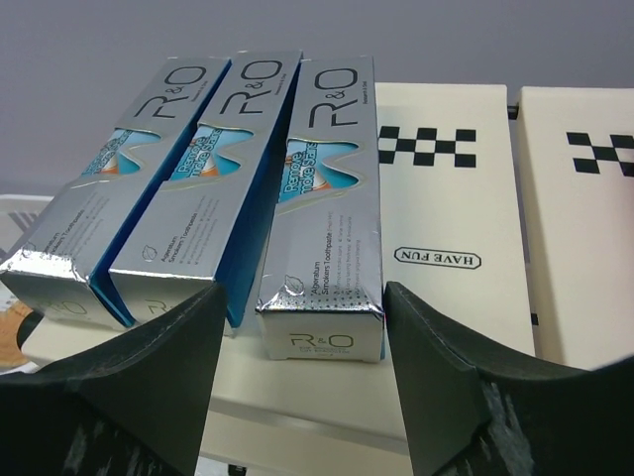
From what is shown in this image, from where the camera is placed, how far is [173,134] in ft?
0.69

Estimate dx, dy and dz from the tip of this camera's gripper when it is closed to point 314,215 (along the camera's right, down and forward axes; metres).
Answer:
(0.004, -0.030, 0.014)

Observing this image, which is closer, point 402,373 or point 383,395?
point 402,373

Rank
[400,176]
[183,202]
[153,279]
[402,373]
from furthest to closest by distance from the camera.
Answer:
1. [400,176]
2. [183,202]
3. [153,279]
4. [402,373]

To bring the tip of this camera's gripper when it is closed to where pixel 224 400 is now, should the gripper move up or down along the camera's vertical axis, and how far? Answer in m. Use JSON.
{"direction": "down", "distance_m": 0.046}

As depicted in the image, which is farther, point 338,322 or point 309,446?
point 309,446

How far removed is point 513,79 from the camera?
0.37m

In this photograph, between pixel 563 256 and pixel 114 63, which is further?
pixel 114 63

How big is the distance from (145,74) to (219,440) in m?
0.41

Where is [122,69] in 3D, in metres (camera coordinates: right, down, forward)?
(-0.239, -0.206, 0.466)

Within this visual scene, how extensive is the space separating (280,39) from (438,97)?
199 mm

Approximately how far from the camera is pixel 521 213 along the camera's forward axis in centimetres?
21.0

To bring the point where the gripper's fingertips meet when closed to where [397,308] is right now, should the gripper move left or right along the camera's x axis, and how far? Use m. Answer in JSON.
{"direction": "right", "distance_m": 0.031}

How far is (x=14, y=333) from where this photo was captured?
63.6 cm

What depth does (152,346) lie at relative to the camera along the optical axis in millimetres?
87

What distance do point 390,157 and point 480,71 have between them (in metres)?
0.20

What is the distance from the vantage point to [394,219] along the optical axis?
0.703 ft

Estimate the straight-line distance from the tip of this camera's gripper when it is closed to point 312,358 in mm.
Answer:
35

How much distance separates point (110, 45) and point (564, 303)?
511 millimetres

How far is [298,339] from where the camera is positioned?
0.15 m

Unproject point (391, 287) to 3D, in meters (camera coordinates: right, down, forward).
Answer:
(0.026, 0.017, 0.138)

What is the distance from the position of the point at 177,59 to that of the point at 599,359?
29.5cm

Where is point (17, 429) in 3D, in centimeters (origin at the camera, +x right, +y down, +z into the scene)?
(-4.0, 2.5, 5.1)

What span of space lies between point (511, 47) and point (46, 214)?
1.261ft

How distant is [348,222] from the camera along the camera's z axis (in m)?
0.16

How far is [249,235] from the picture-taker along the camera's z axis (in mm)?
180

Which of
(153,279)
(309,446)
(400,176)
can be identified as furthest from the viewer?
(309,446)
